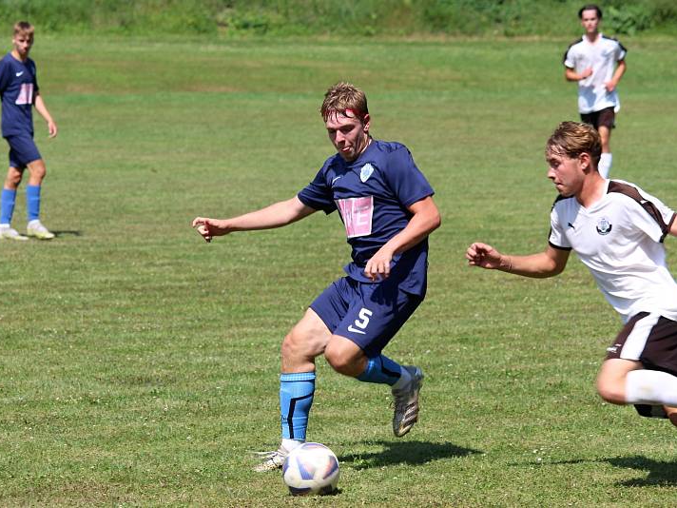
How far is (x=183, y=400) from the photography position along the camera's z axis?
52.9 ft

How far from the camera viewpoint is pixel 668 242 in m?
29.0

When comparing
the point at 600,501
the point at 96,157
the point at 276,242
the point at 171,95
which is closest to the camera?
the point at 600,501

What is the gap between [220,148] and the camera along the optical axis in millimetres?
49985

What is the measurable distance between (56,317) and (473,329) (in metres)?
3.71

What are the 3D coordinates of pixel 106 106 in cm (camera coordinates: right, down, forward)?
(-621, -397, 6598)

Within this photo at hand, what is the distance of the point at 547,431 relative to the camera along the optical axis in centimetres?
1467

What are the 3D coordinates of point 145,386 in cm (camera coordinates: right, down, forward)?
(-132, 91, 1685)

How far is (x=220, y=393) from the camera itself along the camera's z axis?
16.5 meters

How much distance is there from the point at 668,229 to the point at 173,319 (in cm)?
983

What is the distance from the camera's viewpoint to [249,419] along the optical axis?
50.3 feet

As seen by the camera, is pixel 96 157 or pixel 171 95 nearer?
pixel 96 157

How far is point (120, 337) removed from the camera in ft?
65.4

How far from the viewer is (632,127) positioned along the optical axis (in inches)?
2263

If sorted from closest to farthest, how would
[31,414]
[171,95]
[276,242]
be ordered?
[31,414]
[276,242]
[171,95]

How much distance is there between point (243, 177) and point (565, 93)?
34.2 m

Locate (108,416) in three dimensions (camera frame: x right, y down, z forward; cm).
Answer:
(-144, 101, 1538)

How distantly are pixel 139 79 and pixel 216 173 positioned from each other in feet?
108

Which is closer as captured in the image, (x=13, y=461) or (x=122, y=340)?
(x=13, y=461)

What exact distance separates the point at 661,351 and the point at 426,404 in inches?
160

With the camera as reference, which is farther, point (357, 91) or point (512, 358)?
point (512, 358)

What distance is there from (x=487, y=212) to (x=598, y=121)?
11.5 ft

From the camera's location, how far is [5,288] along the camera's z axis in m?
23.9
